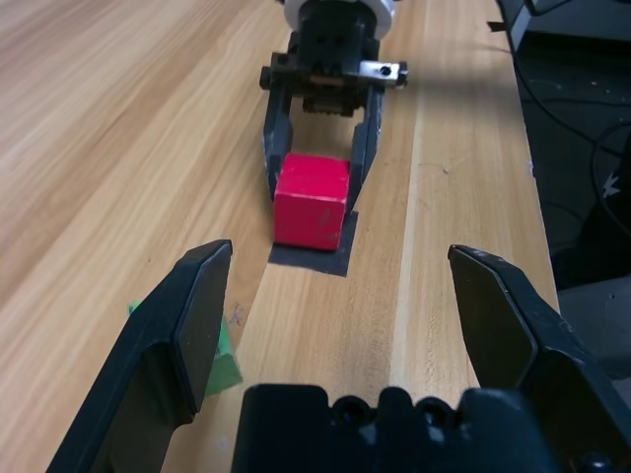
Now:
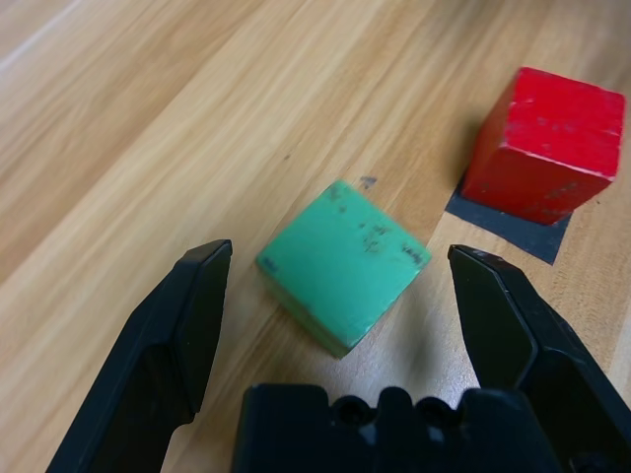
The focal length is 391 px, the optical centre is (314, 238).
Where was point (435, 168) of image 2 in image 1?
[256, 237]
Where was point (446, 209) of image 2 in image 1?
[268, 261]
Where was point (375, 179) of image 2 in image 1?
hidden
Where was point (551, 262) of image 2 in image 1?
[345, 275]
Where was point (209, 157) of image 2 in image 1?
[89, 272]
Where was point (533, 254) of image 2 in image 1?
[332, 273]
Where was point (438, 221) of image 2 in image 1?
[263, 271]
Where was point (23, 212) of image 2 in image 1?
out of view
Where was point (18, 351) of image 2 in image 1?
out of view
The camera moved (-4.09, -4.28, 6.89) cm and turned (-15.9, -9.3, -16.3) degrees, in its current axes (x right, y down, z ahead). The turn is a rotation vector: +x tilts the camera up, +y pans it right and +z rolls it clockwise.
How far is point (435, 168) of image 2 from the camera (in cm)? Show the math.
Match in image 1: (256, 237)
Lens distortion: small
Corrected for the turn = (256, 237) rotated by (15.9, 9.3, 16.3) degrees = (337, 119)
Parallax in x = 337 - 435 = -98 px
Pixels from centre = 337 - 314 = 23 px
Depth = (focal length * move right - pixels from centre * move ahead) / parallax = (391 * (-4.09) - 23 * 6.89) / (-98) = (-1599.19 - 158.47) / (-98) = -1757.66 / (-98) = 17.9 cm
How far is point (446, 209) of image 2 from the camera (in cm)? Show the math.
Match in image 1: (268, 261)
Lens distortion: small
Corrected for the turn = (268, 261) rotated by (15.9, 9.3, 16.3) degrees = (342, 147)
Parallax in x = 342 - 446 = -104 px
Pixels from centre = 342 - 314 = 28 px
Depth = (focal length * move right - pixels from centre * move ahead) / parallax = (391 * (-4.09) - 28 * 6.89) / (-104) = (-1599.19 - 192.92) / (-104) = -1792.11 / (-104) = 17.2 cm
